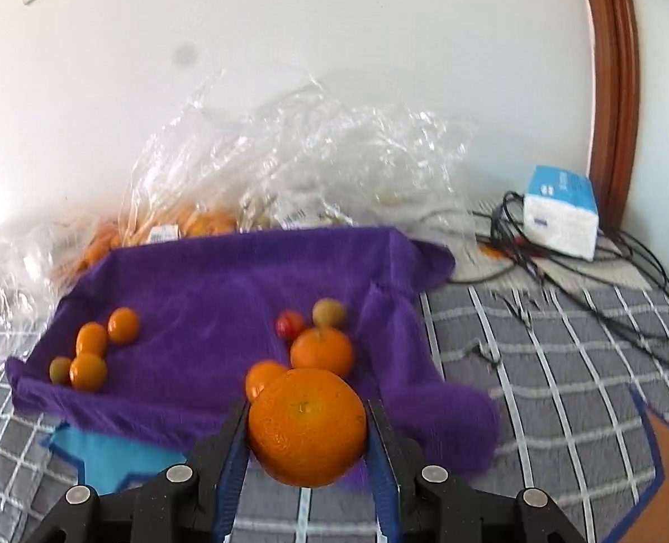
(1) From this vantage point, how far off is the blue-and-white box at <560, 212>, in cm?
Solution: 30.4
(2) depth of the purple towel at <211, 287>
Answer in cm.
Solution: 32.2
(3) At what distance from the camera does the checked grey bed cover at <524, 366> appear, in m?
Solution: 0.210
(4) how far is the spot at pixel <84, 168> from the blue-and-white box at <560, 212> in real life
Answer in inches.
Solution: 25.7
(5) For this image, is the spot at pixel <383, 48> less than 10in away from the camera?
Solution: Nope.
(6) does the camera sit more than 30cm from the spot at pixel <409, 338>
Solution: Nope.
